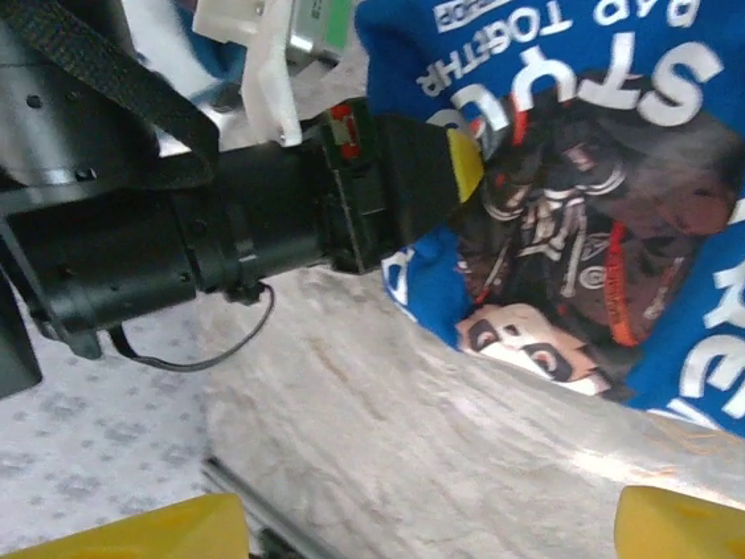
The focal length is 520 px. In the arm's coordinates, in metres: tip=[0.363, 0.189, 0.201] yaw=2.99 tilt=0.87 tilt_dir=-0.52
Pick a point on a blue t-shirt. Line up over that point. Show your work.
Blue t-shirt: at (645, 251)
Where the gripper would land: (726, 363)
Gap right in the picture ≈ -0.034 m
Gap up in the picture ≈ 0.042 m
Picture right, in the arm's axes = (cos(yaw), sin(yaw)) = (cos(2.99), sin(2.99)) = (-0.989, 0.151)
Picture up, in the arm's axes = (-sin(yaw), cos(yaw)) = (-0.151, -0.989)
Move = gap right × picture right + gap up × picture up = -0.034 × (-0.989, 0.151) + 0.042 × (-0.151, -0.989) = (0.027, -0.047) m
Goal = tip + move = (0.363, 0.189) + (0.027, -0.047) = (0.390, 0.142) m
Distance to move = √(0.027² + (-0.047)²) = 0.054 m
Lined up before moving (within 0.02 m)? 0.054 ≥ 0.02, so no
